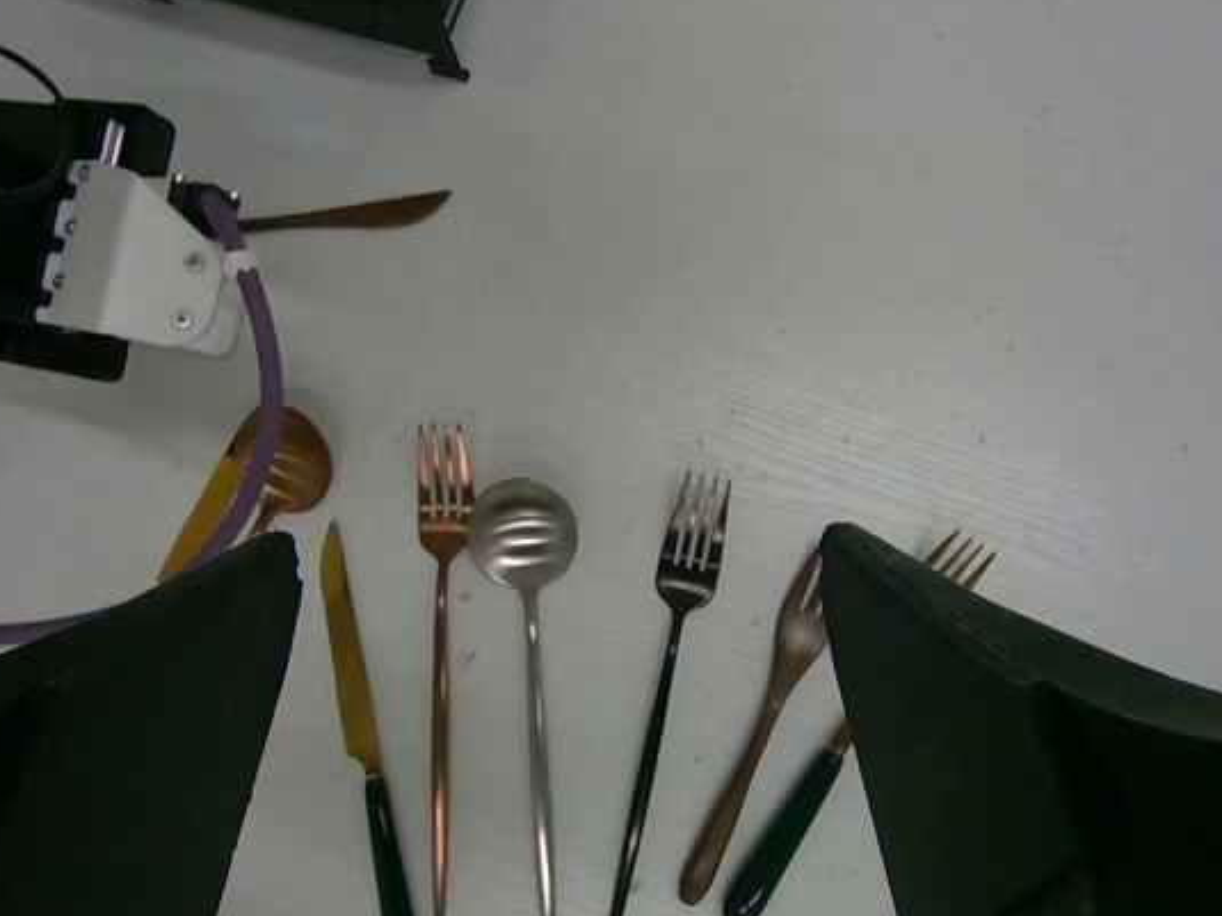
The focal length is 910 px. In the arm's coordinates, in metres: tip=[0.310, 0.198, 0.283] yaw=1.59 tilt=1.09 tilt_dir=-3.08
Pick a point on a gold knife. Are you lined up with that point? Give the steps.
Gold knife: at (348, 663)
Going straight down, the gripper lands at: (625, 601)
Offset right in the image ≈ -0.124 m
Offset up in the image ≈ -0.027 m
Image right, in the arm's axes = (cos(yaw), sin(yaw)) = (cos(1.59), sin(1.59)) = (-0.019, 1.000)
Image up, in the arm's axes = (-sin(yaw), cos(yaw)) = (-1.000, -0.019)
Move = offset right * image right + offset up * image up = -0.124 * (-0.019, 1.000) + (-0.027) * (-1.000, -0.019) = (0.029, -0.123) m
New position = tip + move = (0.310, 0.198) + (0.029, -0.123) = (0.339, 0.075) m
Distance to move = sqrt(0.029^2 + (-0.123)^2) = 0.126 m
Lined up (within 0.02 m)? 0.126 >= 0.02, so no
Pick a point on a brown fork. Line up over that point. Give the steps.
Brown fork: at (444, 471)
Going straight down, the gripper lands at: (625, 601)
Offset right in the image ≈ -0.081 m
Offset up in the image ≈ 0.058 m
Image right, in the arm's axes = (cos(yaw), sin(yaw)) = (cos(1.59), sin(1.59)) = (-0.019, 1.000)
Image up, in the arm's axes = (-sin(yaw), cos(yaw)) = (-1.000, -0.019)
Move = offset right * image right + offset up * image up = -0.081 * (-0.019, 1.000) + 0.058 * (-1.000, -0.019) = (-0.056, -0.082) m
New position = tip + move = (0.310, 0.198) + (-0.056, -0.082) = (0.254, 0.116) m
Distance to move = sqrt((-0.056)^2 + (-0.082)^2) = 0.099 m
Lined up already (within 0.02 m)? 0.099 >= 0.02, so no
